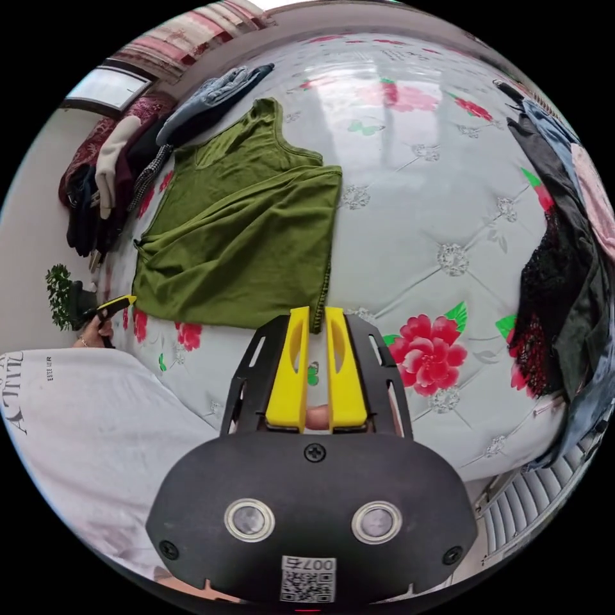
Quick one: depth of pixel 443,323 in m? Format: JSON
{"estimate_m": 0.136}
Need the farther of pixel 168,224 and pixel 319,179 from the camera. Format: JSON
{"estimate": "pixel 168,224"}
Which is farther out, pixel 425,173 or pixel 235,218? Format: JSON
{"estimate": "pixel 235,218"}
